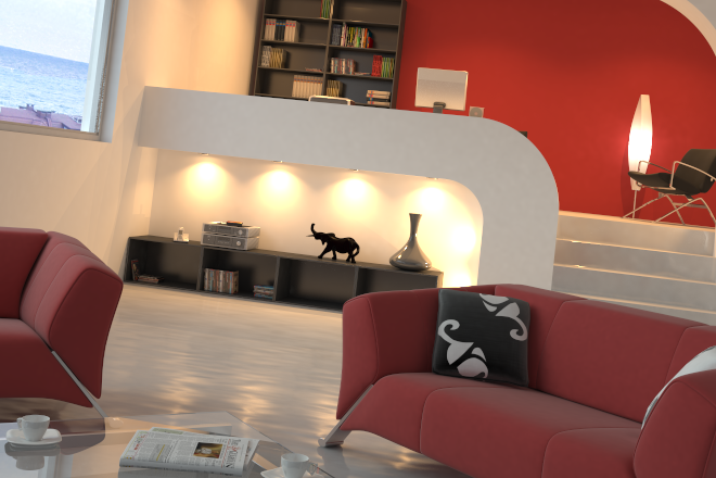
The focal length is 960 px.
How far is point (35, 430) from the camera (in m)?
2.77
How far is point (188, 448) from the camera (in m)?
2.81
